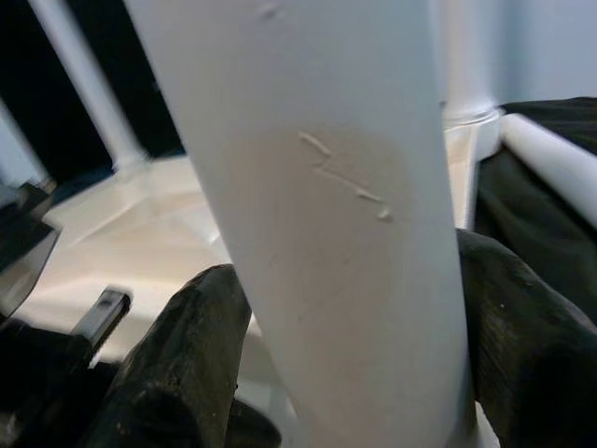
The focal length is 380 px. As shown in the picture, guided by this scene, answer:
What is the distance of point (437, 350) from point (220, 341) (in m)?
0.039

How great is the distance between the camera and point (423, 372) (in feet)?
0.206

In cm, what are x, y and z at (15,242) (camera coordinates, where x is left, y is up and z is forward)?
(7.0, -0.6, 9.4)

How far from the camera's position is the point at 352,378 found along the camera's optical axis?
63 millimetres

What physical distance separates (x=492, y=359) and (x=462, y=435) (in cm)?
1.9

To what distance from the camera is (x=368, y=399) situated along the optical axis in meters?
0.064

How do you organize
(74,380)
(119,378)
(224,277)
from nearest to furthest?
(119,378) < (224,277) < (74,380)

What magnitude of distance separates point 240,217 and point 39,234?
6.9 centimetres

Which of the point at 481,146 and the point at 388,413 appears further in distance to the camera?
the point at 481,146

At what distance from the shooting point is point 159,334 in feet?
0.211

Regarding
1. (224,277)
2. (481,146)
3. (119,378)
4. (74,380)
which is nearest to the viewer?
(119,378)

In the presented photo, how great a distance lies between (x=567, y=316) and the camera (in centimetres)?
5.8

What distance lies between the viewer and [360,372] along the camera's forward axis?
0.204ft

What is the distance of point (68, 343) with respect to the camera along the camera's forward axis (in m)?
0.114

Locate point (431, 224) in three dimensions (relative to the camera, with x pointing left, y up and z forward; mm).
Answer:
(-20, -1, 58)

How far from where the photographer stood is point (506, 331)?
0.061m

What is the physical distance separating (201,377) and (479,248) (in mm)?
56

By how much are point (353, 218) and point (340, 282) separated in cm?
1.0

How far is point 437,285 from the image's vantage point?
0.060 metres

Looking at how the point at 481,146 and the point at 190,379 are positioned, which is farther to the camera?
the point at 481,146

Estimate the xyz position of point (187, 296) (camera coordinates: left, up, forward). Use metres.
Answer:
(0.021, -0.015, 0.073)

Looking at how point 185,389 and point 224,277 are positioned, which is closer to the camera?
point 185,389

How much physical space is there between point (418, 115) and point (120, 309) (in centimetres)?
14.5
